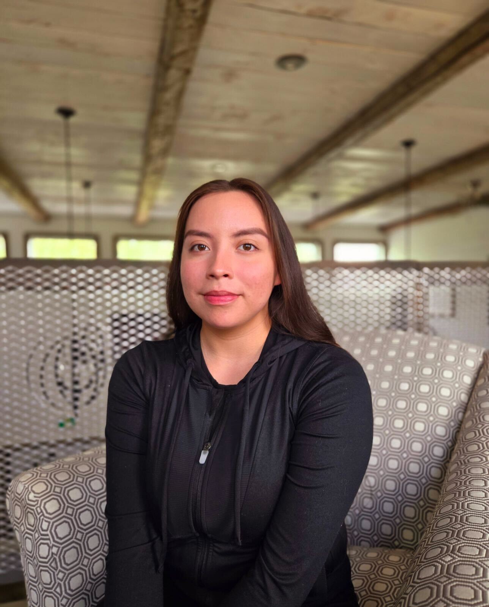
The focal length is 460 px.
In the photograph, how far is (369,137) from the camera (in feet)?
15.6

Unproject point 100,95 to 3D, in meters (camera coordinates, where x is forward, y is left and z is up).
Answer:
(3.71, 1.15, 1.67)

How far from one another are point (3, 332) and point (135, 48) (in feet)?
7.04

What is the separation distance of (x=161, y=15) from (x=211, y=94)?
1127 millimetres

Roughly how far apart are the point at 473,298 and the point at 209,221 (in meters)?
1.61

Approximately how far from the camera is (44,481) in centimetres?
102

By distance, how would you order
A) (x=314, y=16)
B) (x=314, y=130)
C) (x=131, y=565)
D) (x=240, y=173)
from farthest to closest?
(x=240, y=173)
(x=314, y=130)
(x=314, y=16)
(x=131, y=565)

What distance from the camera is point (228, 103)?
3906 millimetres

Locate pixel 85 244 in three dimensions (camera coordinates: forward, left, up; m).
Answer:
(10.12, 3.47, 1.28)

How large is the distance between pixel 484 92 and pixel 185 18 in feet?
8.36

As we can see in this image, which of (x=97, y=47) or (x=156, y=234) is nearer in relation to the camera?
(x=97, y=47)

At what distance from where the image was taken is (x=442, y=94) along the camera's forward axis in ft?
12.2

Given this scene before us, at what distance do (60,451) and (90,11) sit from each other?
7.63 feet

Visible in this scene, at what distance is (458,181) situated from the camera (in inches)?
274

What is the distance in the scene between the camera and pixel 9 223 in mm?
9531

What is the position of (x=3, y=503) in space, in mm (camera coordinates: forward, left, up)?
(1773, 922, -763)

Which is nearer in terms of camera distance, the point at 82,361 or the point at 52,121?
the point at 82,361

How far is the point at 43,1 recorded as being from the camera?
250 centimetres

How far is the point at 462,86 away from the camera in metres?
3.57

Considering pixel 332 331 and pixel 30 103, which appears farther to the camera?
pixel 30 103

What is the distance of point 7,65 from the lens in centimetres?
318

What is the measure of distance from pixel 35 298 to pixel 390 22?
2.52m

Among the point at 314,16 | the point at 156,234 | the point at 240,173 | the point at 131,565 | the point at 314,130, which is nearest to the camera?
the point at 131,565
